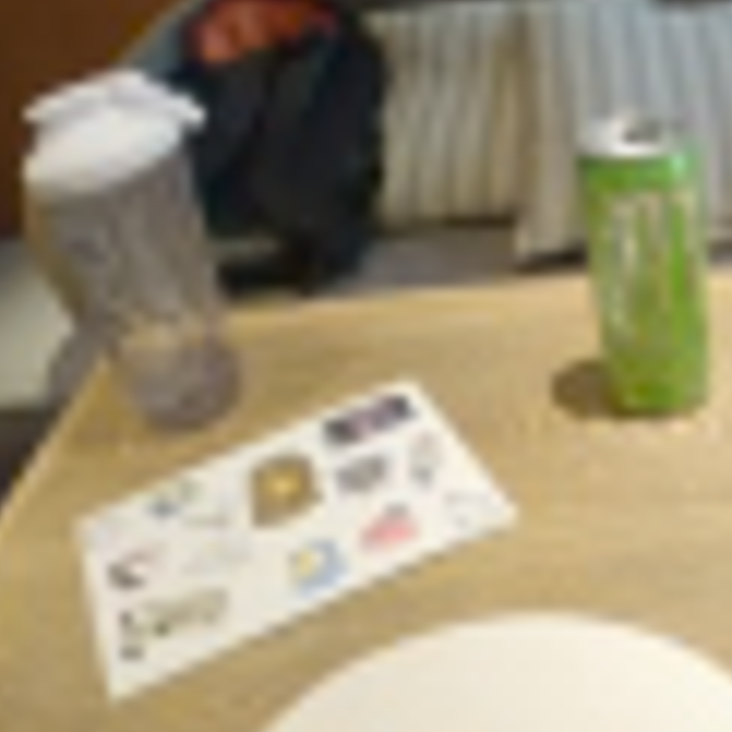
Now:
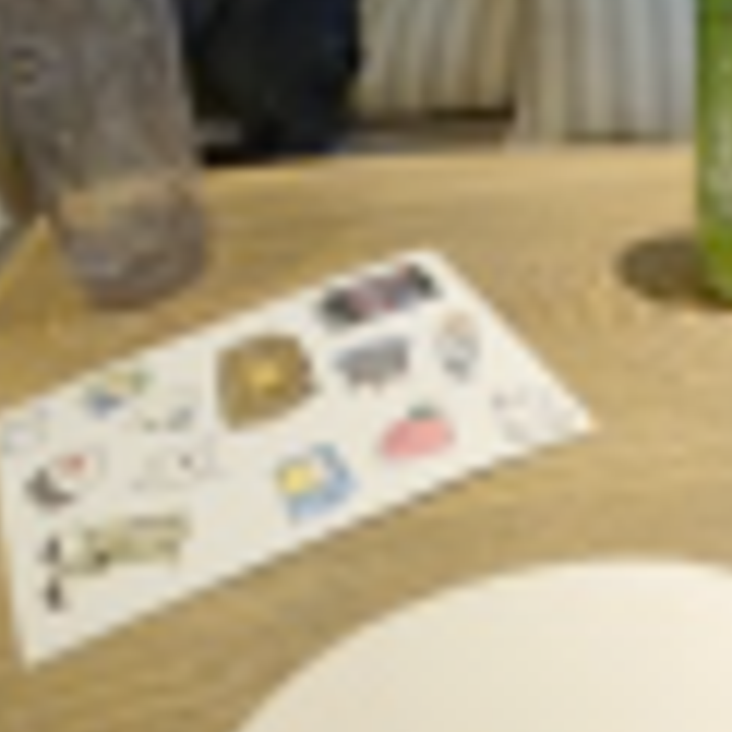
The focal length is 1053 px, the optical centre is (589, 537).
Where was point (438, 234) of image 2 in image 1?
[416, 364]
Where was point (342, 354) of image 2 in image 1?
[339, 468]
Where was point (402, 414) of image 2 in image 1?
[380, 512]
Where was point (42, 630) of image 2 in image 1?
[122, 675]
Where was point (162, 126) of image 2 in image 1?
[196, 289]
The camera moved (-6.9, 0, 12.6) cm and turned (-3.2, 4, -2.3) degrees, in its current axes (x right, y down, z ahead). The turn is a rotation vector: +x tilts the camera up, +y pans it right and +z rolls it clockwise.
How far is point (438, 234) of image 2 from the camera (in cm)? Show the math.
Same point in image 1: (416, 364)
Lens distortion: too large to triangulate
Estimated depth ≈ 48.0 cm
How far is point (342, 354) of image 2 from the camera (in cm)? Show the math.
Same point in image 1: (339, 468)
Lens distortion: too large to triangulate
Estimated depth ≈ 41.3 cm
